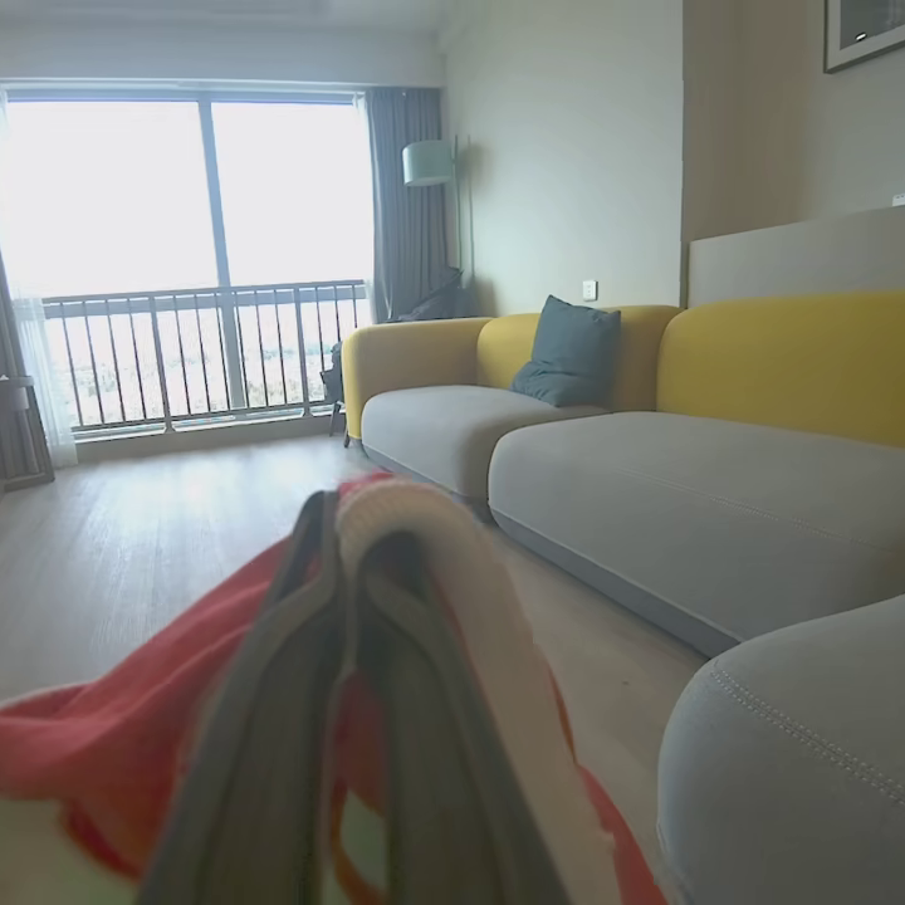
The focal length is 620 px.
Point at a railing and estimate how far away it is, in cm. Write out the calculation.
Position in the image: (185, 356)
Edges: (206, 289), (214, 420)
Apparent span = √((214 - 206)² + (420 - 289)²) = 131 px
Physical span ≈ 73.5 cm
Distance from the camera = focal length × physical span / apparent span = 620 × 73.5 / 131 = 347.9 cm
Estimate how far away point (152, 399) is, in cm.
343.1
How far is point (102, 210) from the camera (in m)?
3.193
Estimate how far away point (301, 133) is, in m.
3.497
